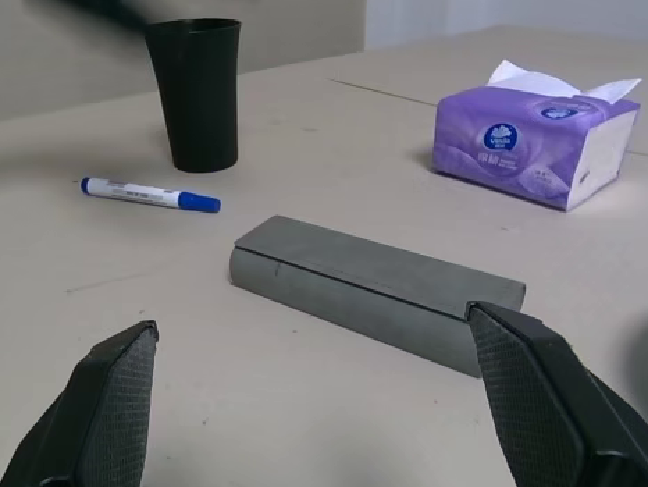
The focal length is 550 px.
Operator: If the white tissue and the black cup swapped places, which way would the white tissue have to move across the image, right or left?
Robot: left
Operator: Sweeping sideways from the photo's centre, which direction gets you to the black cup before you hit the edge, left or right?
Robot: left
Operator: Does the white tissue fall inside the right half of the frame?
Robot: yes
